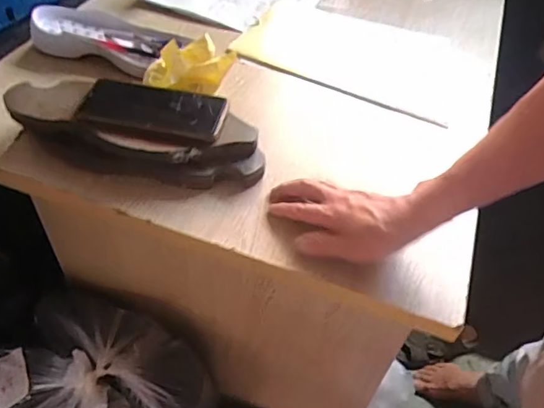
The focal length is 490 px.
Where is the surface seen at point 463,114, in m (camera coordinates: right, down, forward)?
(0.376, -0.177, 0.972)

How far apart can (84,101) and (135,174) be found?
10.6 centimetres

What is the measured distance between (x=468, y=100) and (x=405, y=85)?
0.141 metres

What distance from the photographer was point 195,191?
0.565m

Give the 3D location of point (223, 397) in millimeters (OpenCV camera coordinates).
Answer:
(-86, 341, 867)

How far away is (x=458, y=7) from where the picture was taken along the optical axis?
906 millimetres

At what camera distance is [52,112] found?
57.4 cm

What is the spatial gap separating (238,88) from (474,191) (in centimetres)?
38.0

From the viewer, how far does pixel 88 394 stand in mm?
627

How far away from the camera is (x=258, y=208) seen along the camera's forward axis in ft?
1.813

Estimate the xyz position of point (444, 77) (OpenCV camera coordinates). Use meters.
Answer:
(0.318, -0.233, 0.911)

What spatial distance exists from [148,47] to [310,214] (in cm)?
39.2

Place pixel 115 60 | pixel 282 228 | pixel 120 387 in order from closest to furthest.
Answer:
1. pixel 282 228
2. pixel 120 387
3. pixel 115 60

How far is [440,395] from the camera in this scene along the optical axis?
113.7 centimetres

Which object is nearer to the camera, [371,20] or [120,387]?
[120,387]

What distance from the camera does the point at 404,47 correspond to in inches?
33.14

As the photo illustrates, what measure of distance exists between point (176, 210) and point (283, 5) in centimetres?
49.7

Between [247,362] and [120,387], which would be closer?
[120,387]

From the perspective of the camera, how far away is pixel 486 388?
41.85 inches

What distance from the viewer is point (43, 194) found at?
0.579 metres

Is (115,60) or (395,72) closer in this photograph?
(115,60)

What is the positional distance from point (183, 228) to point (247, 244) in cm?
7.1

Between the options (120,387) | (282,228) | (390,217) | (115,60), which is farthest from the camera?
(115,60)
